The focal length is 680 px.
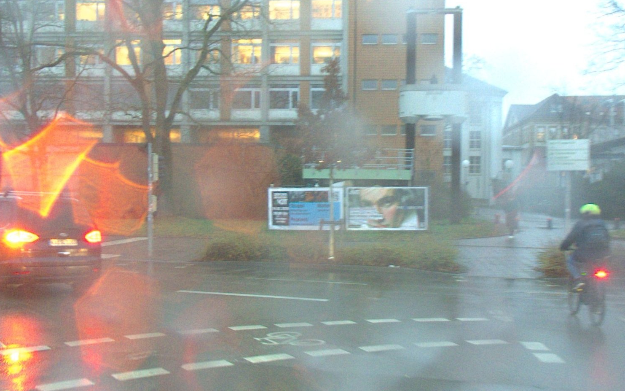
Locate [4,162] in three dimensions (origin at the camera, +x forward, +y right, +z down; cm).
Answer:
(4710, -2118, -216)

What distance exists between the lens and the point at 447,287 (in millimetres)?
18062

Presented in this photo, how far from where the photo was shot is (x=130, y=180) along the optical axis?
4571 cm

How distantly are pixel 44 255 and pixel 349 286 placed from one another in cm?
931

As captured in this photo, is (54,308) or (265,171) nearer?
(54,308)

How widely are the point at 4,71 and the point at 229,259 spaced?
1554 cm

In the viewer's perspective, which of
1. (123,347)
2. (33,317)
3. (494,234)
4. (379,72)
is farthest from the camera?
(379,72)

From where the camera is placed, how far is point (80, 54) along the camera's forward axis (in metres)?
33.0

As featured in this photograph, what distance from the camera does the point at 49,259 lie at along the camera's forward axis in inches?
453

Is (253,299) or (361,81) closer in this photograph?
(253,299)

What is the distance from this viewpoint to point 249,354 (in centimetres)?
754

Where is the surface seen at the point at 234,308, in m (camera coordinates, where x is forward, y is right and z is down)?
(11.02, -1.27, 1.75)

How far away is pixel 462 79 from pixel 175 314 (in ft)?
91.5

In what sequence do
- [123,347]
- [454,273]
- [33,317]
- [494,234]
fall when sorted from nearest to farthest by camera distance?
[123,347], [33,317], [454,273], [494,234]

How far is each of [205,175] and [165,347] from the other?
37.5 metres

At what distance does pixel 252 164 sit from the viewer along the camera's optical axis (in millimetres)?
44542

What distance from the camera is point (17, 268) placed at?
11.3 metres

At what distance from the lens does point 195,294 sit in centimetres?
1293

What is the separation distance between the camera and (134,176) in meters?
45.7

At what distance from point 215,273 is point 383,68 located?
3960 cm

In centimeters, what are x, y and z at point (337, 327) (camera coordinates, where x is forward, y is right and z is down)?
(936, 34, 174)

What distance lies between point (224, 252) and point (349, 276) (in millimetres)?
3995

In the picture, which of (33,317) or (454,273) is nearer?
(33,317)
